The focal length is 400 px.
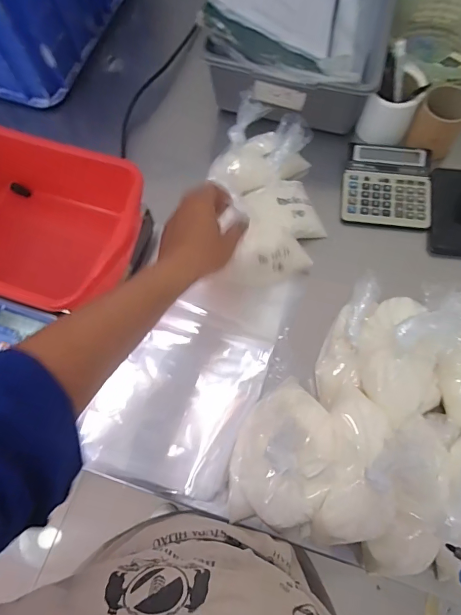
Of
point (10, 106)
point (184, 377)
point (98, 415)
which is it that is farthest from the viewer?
point (10, 106)

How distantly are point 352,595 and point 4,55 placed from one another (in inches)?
53.38

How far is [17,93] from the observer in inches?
33.91

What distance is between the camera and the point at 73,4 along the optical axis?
83.2 centimetres

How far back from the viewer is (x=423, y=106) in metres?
0.704

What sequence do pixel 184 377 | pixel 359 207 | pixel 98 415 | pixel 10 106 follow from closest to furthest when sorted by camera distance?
pixel 98 415 < pixel 184 377 < pixel 359 207 < pixel 10 106

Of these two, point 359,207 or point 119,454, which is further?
point 359,207

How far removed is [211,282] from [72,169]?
30.1 centimetres

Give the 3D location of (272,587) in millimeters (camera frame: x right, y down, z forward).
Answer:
(34, 227, 300)

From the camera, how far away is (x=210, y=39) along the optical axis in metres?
0.729

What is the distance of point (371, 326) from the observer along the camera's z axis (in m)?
0.530

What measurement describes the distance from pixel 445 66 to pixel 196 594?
0.977 m

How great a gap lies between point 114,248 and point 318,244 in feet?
1.195

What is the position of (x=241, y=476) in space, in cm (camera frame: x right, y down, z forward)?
(1.5, 21.4, 47.9)

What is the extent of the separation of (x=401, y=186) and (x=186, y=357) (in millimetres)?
488

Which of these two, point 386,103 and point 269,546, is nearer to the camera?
point 269,546

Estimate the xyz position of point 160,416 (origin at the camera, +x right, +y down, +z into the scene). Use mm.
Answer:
(-104, 167, 586)

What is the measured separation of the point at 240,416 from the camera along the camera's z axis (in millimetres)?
543

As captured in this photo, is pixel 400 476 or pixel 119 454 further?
pixel 119 454

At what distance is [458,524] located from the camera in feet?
1.303

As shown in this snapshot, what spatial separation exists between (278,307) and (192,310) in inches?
5.27

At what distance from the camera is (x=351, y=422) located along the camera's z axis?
461 mm

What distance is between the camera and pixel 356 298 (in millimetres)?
555
